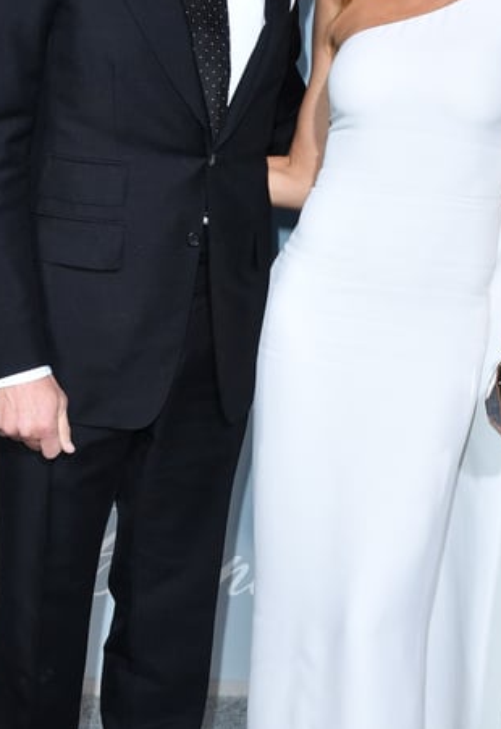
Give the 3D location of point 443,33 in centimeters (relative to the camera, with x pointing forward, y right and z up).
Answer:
(220, 27, 46)

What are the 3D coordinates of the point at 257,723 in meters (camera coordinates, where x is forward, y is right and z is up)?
(2.29, 0.01, -0.51)

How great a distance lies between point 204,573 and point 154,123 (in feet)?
2.28

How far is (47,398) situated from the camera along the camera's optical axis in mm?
2073

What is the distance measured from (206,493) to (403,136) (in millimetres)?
594

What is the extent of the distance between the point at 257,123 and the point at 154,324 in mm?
335

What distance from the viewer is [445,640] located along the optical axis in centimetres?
243

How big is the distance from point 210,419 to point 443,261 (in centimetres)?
41

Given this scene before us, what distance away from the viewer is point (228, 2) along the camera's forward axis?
87.3 inches

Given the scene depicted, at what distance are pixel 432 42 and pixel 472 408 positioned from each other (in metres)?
0.51

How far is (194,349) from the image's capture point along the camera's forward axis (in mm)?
2241

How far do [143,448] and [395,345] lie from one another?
39 cm

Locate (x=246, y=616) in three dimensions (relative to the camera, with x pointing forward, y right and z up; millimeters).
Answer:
(3222, -8, -505)

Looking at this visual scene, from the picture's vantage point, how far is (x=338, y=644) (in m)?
2.20

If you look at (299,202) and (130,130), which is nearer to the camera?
(130,130)

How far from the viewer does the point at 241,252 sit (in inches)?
88.6

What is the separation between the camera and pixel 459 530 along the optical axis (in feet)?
7.81

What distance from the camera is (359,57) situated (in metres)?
2.26

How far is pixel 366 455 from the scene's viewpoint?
7.24ft

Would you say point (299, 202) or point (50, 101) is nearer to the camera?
point (50, 101)
